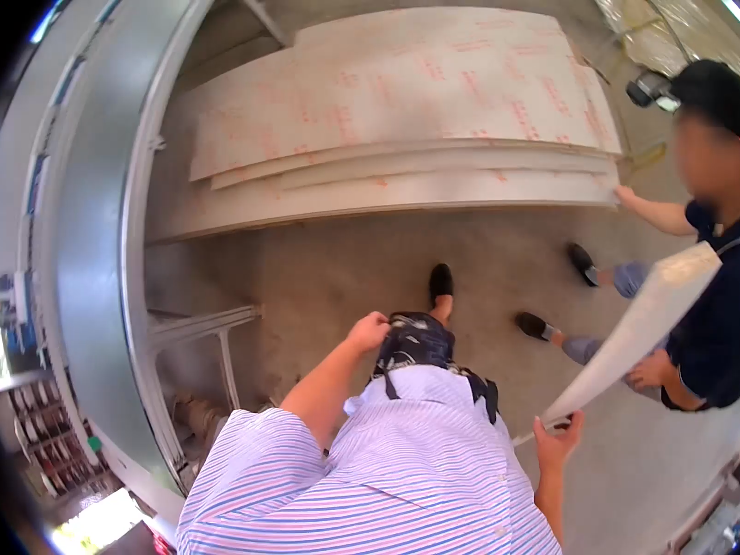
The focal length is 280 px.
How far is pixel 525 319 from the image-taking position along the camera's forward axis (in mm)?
1167

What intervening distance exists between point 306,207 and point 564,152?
94.8cm

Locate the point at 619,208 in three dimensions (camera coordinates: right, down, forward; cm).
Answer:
(98.9, -27.4, 78.3)

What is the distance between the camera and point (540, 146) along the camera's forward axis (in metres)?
0.74

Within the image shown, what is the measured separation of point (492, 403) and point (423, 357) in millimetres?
187

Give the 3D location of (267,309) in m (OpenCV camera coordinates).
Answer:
(-0.554, 0.172, 1.449)

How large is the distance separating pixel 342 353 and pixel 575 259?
1169mm

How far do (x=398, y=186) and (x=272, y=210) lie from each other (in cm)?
49.2

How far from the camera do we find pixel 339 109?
2.775 feet

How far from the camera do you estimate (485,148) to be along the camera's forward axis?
2.543 ft

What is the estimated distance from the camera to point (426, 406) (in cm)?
41.6

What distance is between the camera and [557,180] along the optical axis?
30.74 inches

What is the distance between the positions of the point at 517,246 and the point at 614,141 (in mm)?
628

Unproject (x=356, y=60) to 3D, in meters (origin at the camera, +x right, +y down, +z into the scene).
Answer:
(-0.073, -0.795, 0.820)

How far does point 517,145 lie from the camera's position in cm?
75.5

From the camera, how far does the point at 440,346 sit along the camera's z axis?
648 mm

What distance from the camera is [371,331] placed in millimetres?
592

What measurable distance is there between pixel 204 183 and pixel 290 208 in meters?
0.45
